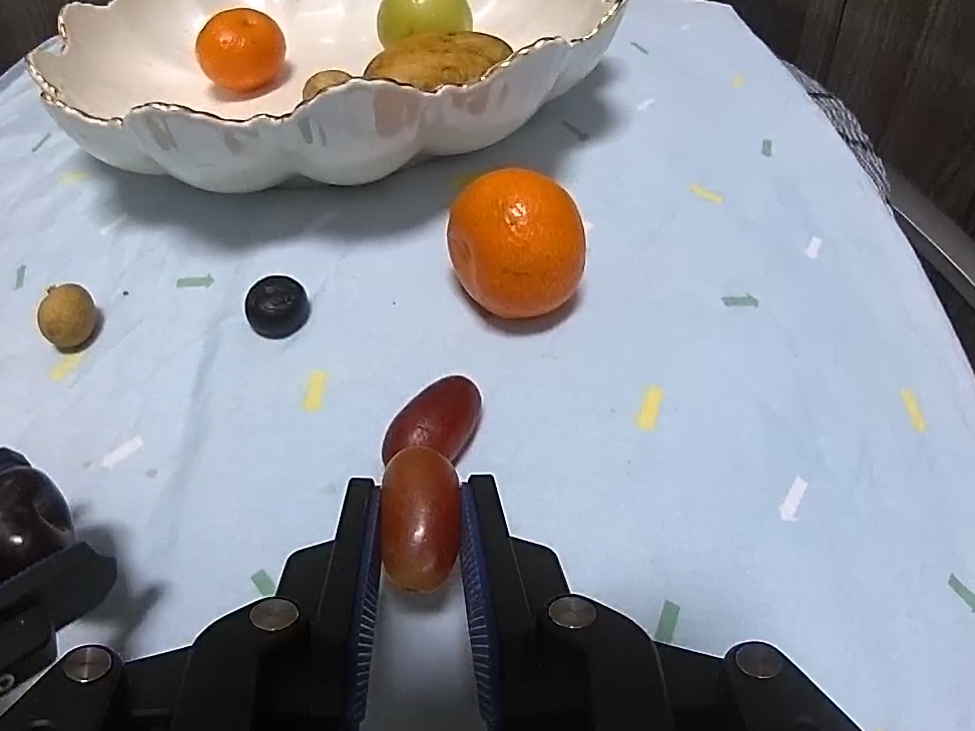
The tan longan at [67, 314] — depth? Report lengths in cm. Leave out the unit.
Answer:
18.8
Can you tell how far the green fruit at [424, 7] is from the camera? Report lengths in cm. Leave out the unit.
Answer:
26.4
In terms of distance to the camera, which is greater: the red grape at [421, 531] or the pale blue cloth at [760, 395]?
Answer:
pale blue cloth
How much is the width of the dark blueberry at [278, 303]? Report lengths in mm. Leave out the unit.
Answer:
21
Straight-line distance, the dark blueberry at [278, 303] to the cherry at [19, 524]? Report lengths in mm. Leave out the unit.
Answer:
107
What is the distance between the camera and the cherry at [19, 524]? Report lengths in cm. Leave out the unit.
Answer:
10.6
